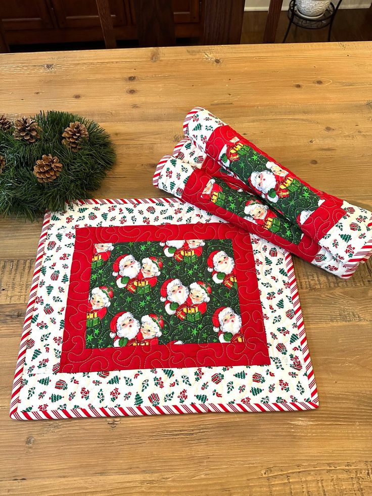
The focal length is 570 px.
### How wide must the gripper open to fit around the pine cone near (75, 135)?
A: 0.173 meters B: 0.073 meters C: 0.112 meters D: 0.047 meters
D

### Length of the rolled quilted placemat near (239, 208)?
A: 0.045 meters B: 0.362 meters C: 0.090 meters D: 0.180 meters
B

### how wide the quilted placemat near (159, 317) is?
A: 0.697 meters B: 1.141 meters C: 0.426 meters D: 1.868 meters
C

